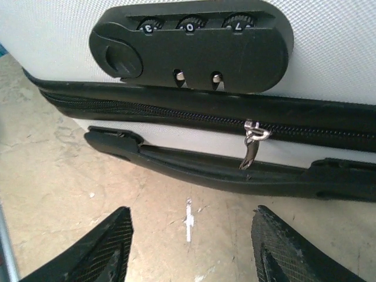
What depth does the camera see pixel (142, 45) at?
Answer:
9.0 centimetres.
Which lies at the greater depth: the combination lock seen at (191, 41) or pixel (169, 223)?
Answer:
Pixel (169, 223).
distance from pixel (142, 45) to the combination lock seen at (191, 41)?
Answer:
2.1 centimetres.
I'd like to know which is nearer the camera: pixel (91, 44) or pixel (166, 136).
Answer:
Pixel (91, 44).
is pixel (271, 53) behind pixel (240, 171) depth-wise
(yes/no)
Answer:
No.
